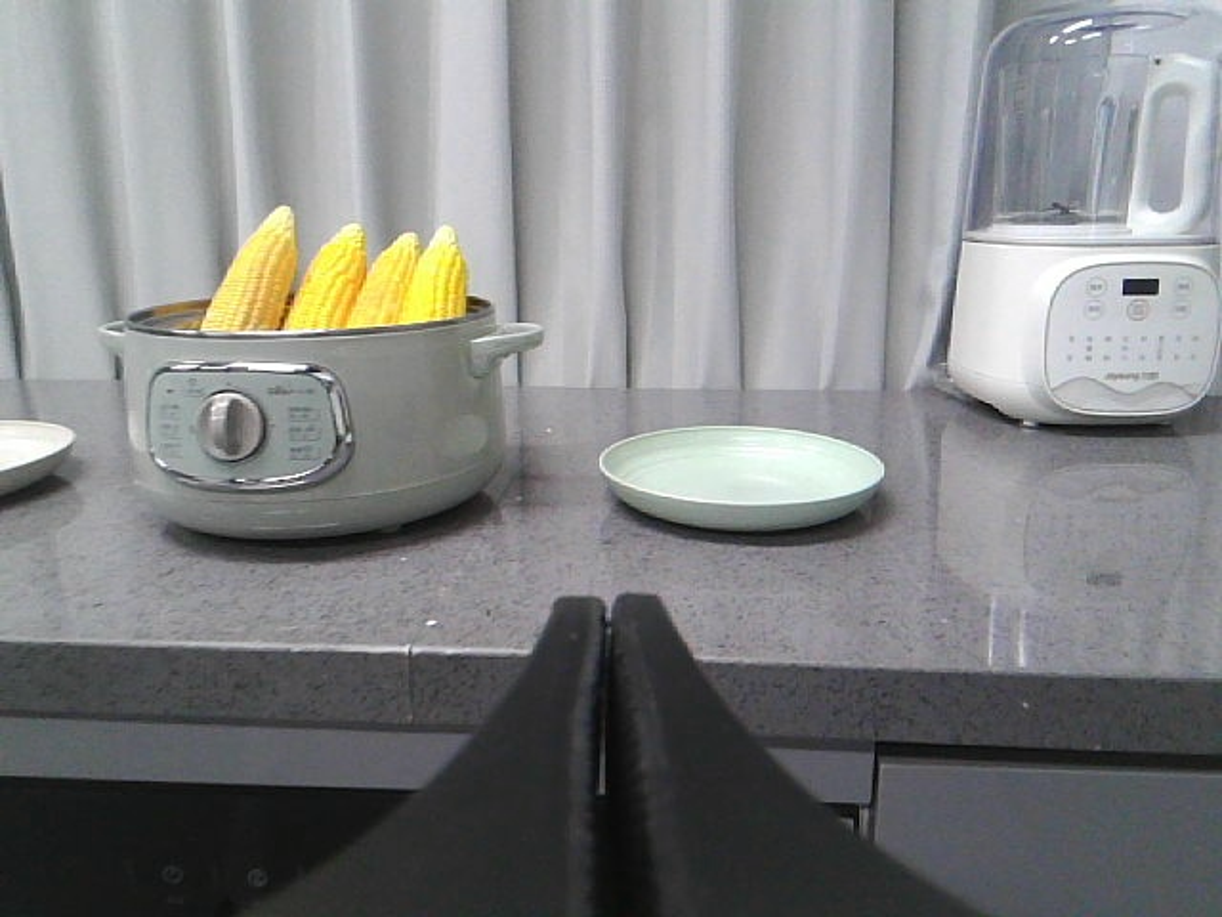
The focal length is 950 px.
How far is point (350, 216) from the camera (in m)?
1.030
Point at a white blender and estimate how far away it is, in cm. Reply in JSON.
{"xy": [1089, 230], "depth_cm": 82.6}
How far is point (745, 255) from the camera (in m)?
1.020
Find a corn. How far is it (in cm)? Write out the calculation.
Position in the image: (350, 281)
Edge pixels: (308, 270), (359, 291)
Span in the image = √((359 − 308)² + (291 − 270)²) = 55 px
Real span ≈ 3.9 cm
Depth = focal length × real span / span in the image = 950 × 3.9 / 55 = 67.4 cm
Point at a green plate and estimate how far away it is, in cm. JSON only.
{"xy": [739, 474], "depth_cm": 69.5}
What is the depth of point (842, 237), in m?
0.997
